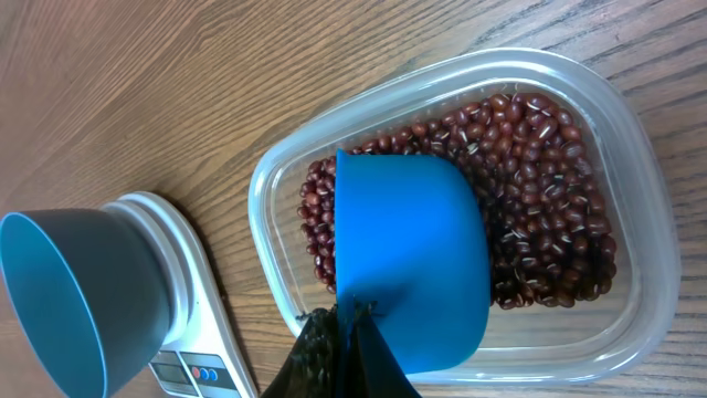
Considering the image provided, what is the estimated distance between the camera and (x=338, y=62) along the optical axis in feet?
0.715

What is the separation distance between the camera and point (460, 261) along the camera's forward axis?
0.110 m

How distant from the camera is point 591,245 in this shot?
13.6 cm

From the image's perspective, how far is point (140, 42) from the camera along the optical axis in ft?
1.024

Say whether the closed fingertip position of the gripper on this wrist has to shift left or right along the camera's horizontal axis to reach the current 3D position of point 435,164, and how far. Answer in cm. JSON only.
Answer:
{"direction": "right", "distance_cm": 3.3}

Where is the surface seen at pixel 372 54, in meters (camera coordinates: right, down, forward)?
(0.013, -0.082, 0.206)

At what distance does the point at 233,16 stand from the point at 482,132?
0.200 meters

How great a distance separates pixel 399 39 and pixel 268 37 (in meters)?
0.095

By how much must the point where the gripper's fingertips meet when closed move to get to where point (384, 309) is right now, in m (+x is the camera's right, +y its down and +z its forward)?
(0.010, -0.003, 0.008)

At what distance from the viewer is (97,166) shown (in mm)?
399

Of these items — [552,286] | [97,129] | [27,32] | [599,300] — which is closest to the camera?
[552,286]

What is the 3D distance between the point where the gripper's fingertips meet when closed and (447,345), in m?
0.034

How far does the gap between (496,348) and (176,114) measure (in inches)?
11.86

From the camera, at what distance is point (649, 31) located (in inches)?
5.66

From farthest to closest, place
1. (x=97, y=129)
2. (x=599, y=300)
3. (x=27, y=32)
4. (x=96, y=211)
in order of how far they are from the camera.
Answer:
(x=27, y=32)
(x=97, y=129)
(x=96, y=211)
(x=599, y=300)

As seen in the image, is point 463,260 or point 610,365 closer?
point 463,260

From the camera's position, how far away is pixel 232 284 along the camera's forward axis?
1.050 ft

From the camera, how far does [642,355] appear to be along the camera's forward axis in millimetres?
170

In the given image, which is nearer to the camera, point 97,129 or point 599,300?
point 599,300

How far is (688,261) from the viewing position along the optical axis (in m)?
0.153

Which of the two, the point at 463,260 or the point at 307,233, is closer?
the point at 463,260

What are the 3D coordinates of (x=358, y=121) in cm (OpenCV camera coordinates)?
(0.3, -3.0, 14.2)

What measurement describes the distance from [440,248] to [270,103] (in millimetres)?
185

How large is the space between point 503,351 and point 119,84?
392 millimetres

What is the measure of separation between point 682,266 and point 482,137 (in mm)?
105

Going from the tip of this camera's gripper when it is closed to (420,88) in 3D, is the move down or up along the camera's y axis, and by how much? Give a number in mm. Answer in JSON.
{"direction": "up", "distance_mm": 73}

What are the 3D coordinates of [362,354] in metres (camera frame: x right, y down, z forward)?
(0.002, 0.030, 0.069)
